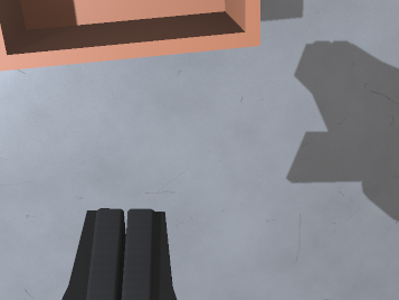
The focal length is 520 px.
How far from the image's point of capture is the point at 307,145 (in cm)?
31.2

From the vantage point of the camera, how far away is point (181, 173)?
0.31m

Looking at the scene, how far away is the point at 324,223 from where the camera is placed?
13.34 inches

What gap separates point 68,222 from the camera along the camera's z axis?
0.31 meters

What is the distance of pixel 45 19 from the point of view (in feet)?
0.84

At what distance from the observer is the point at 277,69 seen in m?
0.29

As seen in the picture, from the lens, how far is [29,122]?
282 mm

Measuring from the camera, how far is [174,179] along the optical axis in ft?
1.02

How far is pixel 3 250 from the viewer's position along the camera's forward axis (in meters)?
0.32
